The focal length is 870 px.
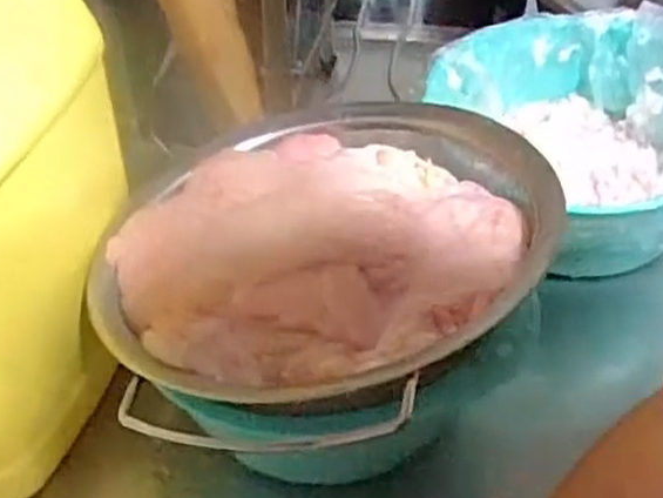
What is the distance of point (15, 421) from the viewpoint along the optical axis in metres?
0.45

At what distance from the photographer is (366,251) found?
43.3cm

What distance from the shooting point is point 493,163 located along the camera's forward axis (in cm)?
50.1

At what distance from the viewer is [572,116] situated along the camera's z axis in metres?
0.67

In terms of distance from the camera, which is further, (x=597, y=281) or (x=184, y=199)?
(x=597, y=281)

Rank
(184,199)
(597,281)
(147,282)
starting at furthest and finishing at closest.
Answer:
1. (597,281)
2. (184,199)
3. (147,282)

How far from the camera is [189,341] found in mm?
402

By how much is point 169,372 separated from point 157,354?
0.055 ft

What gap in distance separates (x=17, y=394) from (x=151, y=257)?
9.6 centimetres

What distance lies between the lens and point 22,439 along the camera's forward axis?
0.46 m

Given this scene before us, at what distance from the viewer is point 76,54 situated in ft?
1.49

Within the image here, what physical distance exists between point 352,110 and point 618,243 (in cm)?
18.3

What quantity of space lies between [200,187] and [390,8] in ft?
1.54

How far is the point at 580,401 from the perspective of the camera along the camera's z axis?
0.64 meters

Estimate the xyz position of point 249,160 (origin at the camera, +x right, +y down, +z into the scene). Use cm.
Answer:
(-5.0, -5.4, 52.2)

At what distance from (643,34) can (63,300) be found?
0.45m

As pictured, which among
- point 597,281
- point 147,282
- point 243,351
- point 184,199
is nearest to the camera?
point 243,351

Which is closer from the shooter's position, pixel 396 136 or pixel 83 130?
pixel 83 130

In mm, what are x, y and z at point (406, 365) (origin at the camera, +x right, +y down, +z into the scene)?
(31, 48, 363)

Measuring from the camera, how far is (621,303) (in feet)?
2.02

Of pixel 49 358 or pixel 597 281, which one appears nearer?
pixel 49 358

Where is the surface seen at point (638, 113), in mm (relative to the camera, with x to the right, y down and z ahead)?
(223, -99, 629)

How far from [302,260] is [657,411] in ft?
0.58
